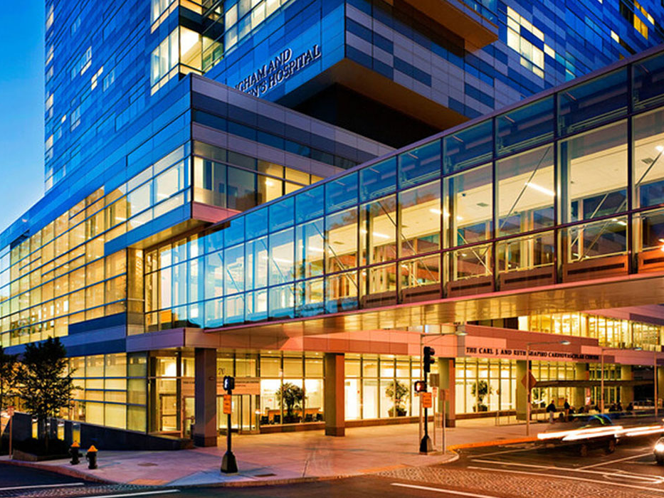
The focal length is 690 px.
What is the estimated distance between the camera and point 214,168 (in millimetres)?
33191

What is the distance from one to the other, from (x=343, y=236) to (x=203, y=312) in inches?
416

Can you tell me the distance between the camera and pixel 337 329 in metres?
29.5

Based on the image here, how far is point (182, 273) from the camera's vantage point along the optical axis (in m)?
34.8

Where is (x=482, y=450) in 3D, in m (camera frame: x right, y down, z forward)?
(7.00, 9.37, 31.82)

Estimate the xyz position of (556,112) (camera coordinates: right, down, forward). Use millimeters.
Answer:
(5960, -3631, 18169)

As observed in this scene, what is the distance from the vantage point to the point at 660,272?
50.4 feet

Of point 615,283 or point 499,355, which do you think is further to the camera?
point 499,355

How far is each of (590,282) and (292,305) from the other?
13.1 meters

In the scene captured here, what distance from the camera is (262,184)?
35.2m

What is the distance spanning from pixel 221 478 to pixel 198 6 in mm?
34289

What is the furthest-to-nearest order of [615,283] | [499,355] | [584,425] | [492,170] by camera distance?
[499,355] → [584,425] → [492,170] → [615,283]

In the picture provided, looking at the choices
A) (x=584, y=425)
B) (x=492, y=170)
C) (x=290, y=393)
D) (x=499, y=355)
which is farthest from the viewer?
(x=499, y=355)

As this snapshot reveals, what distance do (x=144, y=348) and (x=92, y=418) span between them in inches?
421

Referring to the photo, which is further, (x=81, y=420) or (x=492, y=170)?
(x=81, y=420)

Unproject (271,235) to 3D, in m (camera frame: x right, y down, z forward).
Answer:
(-2.51, -0.57, 28.42)

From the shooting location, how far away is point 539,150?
60.8 ft

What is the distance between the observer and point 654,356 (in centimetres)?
7092

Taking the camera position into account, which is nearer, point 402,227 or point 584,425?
point 402,227

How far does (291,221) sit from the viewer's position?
27.3 metres

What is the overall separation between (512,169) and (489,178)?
0.85 m

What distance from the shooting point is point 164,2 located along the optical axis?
151ft

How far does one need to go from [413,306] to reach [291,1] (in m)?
27.2
